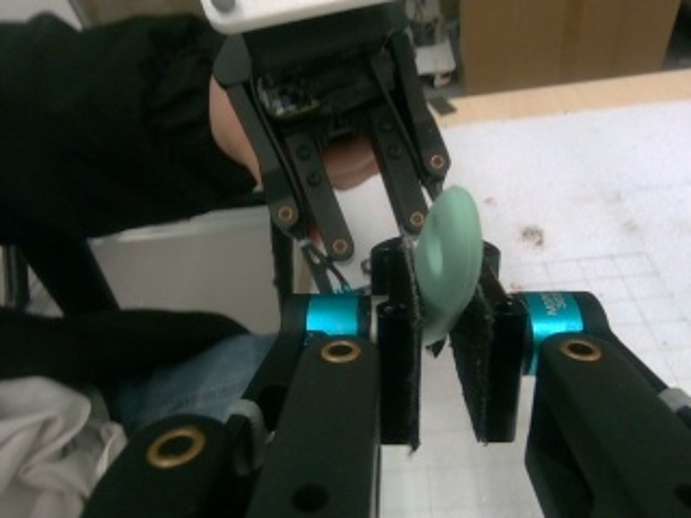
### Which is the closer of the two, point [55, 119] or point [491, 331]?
Point [491, 331]

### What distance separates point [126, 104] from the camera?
0.275 metres

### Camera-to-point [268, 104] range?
0.173 metres

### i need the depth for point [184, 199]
0.323 metres

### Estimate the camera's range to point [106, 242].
1.610 metres

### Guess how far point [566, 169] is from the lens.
0.396 metres

